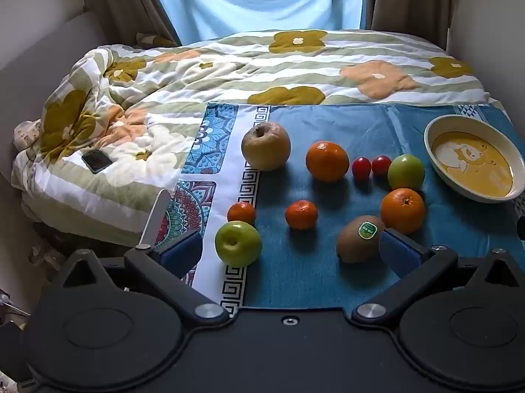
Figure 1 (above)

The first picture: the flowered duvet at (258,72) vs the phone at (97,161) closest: The phone
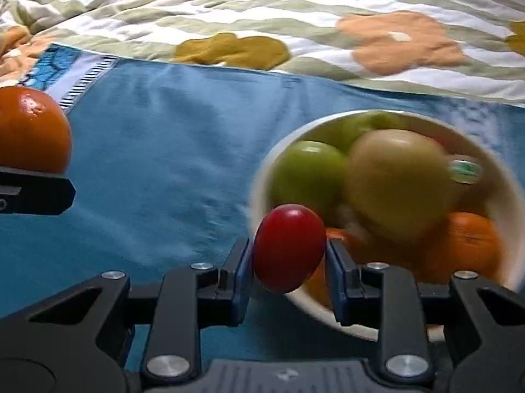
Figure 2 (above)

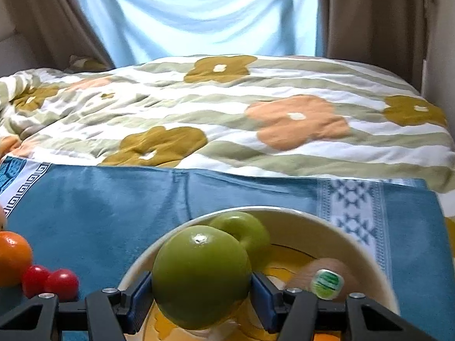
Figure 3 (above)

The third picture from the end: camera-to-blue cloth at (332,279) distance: 297 mm
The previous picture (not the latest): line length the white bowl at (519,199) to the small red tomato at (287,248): 221 mm
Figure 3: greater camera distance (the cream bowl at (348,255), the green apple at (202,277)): The cream bowl
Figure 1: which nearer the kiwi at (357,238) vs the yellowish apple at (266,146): The kiwi
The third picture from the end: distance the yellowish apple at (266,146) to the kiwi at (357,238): 177 mm
